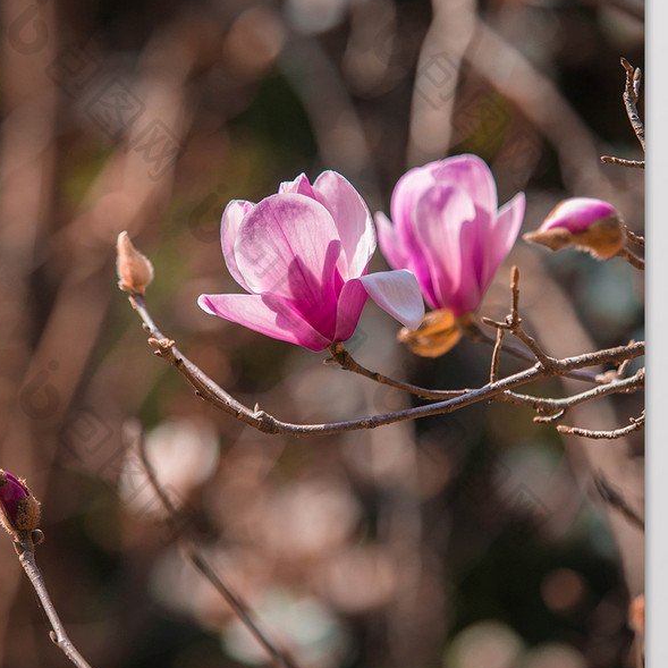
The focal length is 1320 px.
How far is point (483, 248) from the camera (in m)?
0.572
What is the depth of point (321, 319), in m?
0.575
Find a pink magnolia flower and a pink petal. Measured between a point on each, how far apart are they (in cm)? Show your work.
Pink magnolia flower: pixel (307, 265), depth ~ 56.9 cm
Pink petal: pixel (264, 318), depth ~ 57.5 cm
Difference across the image ~ 3.0 cm
Depth difference = 57.5 - 56.9 = 0.6 cm
Distance = sqrt(difference across the image**2 + depth difference**2) = sqrt(3.0**2 + 0.6**2) = 3.1 cm
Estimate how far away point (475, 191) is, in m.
0.569
